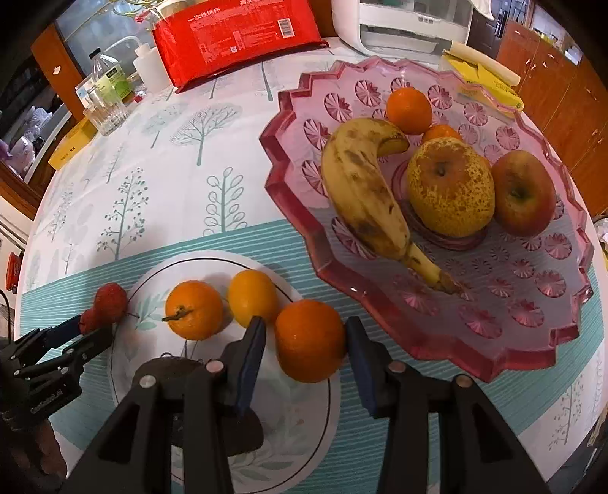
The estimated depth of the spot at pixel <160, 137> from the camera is 24.1 cm.
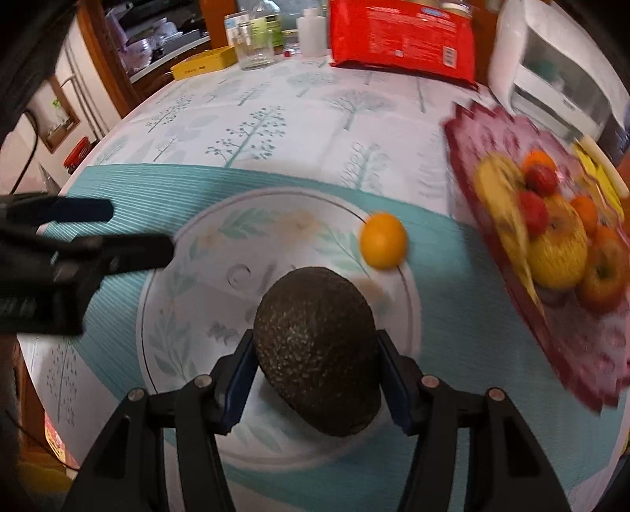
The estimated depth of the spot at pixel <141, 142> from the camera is 26.7 cm.
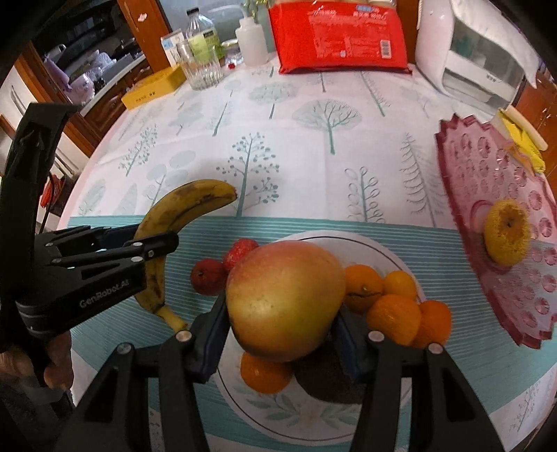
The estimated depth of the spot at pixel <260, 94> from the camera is 30.4 cm.
